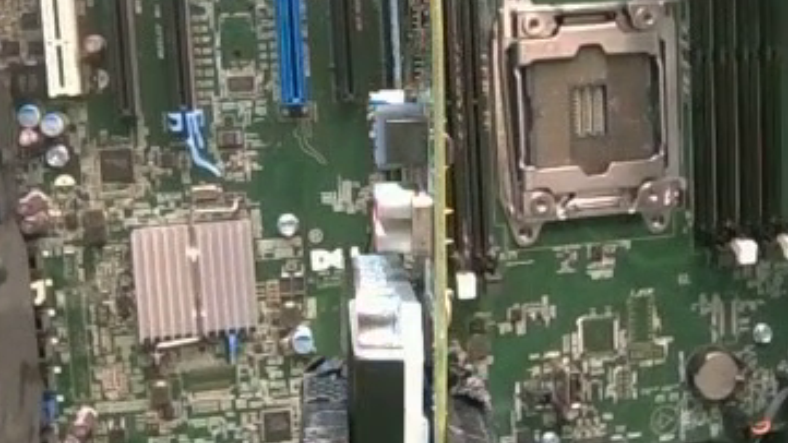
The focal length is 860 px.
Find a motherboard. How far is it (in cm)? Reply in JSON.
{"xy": [204, 62], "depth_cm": 31.9}
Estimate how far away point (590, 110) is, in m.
0.339
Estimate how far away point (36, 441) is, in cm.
29.1
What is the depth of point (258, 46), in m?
0.322
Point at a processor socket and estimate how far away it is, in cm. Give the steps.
Position in the image: (586, 90)
Edge pixels: (583, 5), (590, 216)
Apparent size = √((590 − 583)² + (216 − 5)²) = 211 px
Physical size ≈ 8.3 cm
Distance = focal length × physical size ÷ apparent size = 860 × 8.3 ÷ 211 = 33.8 cm
